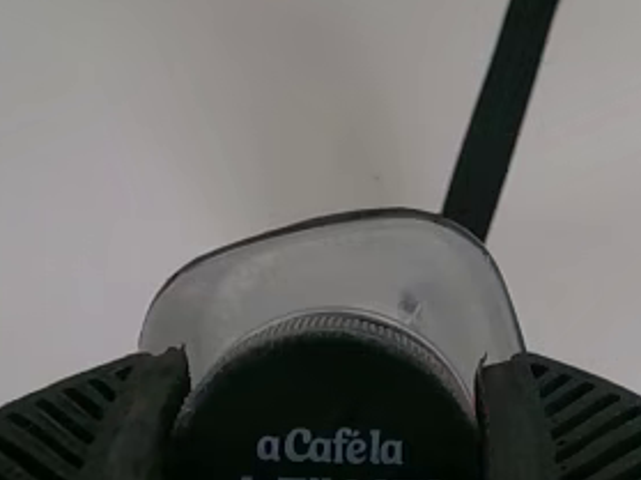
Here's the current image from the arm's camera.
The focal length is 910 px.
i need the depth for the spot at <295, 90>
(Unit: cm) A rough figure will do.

I'd say 34 centimetres.

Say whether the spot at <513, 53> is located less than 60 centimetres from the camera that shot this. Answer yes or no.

Yes.

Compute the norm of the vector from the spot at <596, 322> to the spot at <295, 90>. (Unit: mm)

Just about 141 millimetres.

